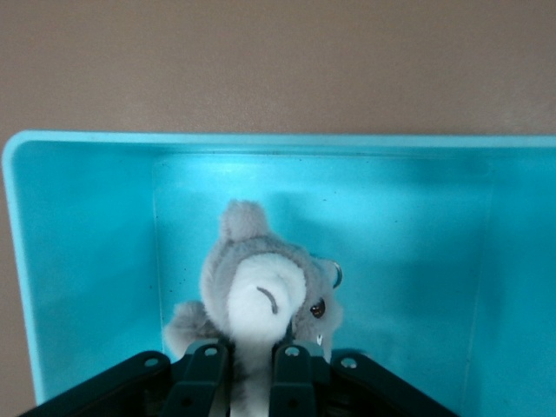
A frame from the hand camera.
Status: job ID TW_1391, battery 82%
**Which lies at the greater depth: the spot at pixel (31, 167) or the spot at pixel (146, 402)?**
the spot at pixel (31, 167)

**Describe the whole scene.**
A bright blue plastic bin sits on a plain brown surface. Two black gripper fingers reach in from the bottom edge, around a fluffy grey-and-white plush toy. The rest of the bin looks empty.

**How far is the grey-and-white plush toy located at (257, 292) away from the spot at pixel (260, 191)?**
10.5 cm

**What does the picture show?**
A black gripper is at a soft grey-and-white toy inside a blue plastic bin.

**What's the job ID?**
TW_1391

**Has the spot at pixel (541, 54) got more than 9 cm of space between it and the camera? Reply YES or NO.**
YES

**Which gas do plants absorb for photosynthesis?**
Carbon dioxide

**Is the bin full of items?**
No, most of the bin is empty.

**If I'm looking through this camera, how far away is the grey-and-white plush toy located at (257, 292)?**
12.8 cm

